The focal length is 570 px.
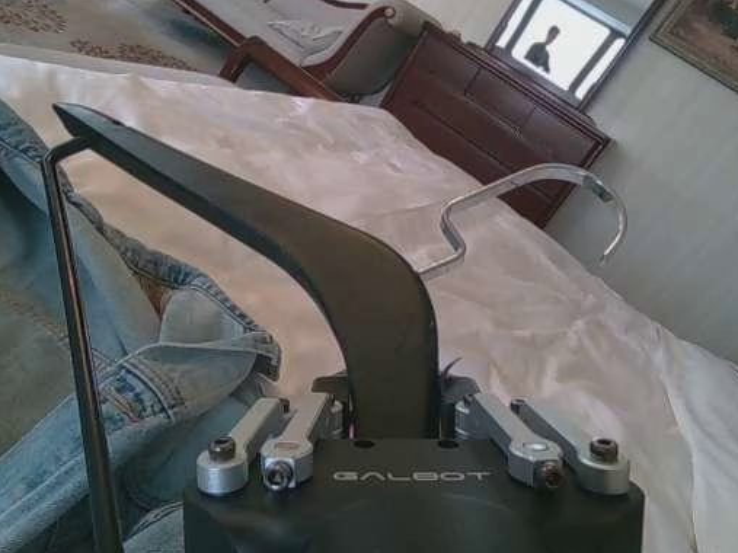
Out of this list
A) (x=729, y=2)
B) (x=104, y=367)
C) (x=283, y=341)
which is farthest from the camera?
(x=729, y=2)

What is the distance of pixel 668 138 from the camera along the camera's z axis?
10.100ft

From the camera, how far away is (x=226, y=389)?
40.6 cm

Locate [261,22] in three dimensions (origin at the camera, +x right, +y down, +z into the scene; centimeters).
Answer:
(-61.6, -145.4, 319.4)

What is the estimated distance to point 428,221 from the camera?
112.8 centimetres

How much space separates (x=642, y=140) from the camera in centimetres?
313.2

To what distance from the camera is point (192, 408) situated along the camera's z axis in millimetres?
367

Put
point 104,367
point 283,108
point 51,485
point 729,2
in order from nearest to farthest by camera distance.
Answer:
point 51,485 < point 104,367 < point 283,108 < point 729,2

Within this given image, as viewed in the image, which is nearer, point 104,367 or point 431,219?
point 104,367

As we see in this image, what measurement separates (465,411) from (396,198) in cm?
96.4

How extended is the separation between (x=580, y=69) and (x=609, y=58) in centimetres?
15.6

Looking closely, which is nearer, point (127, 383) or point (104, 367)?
point (127, 383)

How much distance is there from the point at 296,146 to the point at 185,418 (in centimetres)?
82.1

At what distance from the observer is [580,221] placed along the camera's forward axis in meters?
3.363

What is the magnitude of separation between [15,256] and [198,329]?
189 millimetres

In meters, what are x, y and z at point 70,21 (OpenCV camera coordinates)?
(-1.496, -1.282, 2.779)

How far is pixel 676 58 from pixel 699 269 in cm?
115.1

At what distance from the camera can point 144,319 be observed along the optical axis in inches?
17.79

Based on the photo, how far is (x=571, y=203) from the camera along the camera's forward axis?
3358 mm

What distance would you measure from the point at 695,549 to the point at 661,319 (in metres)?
2.913

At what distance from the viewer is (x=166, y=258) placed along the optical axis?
0.541m

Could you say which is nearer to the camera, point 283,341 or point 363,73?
point 283,341

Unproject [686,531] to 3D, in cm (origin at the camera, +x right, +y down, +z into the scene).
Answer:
(37.6, 30.3, 68.1)
